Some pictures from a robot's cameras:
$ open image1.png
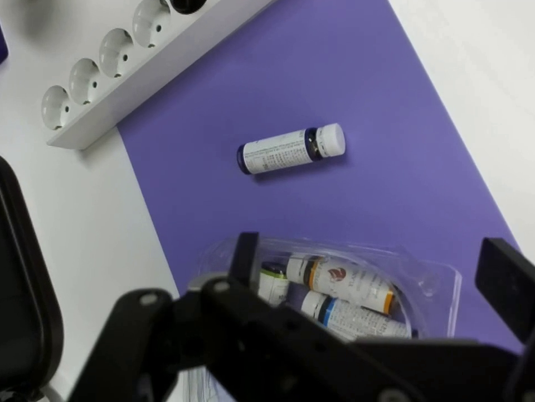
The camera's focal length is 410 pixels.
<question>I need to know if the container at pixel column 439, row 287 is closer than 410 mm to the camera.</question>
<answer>yes</answer>
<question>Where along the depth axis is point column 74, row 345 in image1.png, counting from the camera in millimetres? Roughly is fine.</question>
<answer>438 mm from the camera.</answer>
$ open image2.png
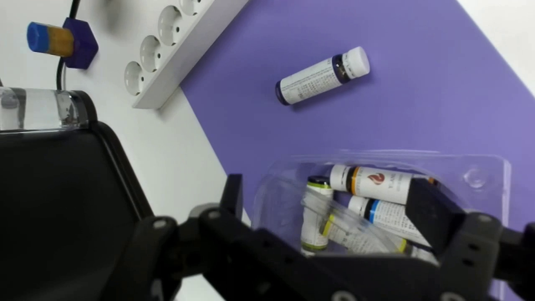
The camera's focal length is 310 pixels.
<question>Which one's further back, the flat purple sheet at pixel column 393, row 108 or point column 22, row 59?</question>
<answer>It would be point column 22, row 59.</answer>
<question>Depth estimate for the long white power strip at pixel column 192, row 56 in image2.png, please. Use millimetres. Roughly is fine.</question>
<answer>Roughly 340 mm from the viewpoint.</answer>
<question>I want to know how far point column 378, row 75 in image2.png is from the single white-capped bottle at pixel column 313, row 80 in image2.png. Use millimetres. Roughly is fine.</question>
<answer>About 52 mm.</answer>
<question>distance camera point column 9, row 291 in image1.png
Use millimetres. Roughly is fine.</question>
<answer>442 mm or so.</answer>
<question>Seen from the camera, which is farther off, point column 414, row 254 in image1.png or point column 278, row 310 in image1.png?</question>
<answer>Point column 414, row 254 in image1.png, by depth.</answer>
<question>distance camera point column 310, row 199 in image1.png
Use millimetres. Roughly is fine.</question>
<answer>Maybe 306 mm.</answer>
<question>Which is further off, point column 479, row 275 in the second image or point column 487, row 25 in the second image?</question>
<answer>point column 487, row 25 in the second image</answer>
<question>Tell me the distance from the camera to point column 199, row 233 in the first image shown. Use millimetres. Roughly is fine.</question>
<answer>About 357 mm.</answer>
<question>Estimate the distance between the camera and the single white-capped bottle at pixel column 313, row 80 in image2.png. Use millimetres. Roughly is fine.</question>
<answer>252 mm or so.</answer>
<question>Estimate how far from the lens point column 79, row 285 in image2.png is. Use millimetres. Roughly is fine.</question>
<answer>359 mm from the camera.</answer>
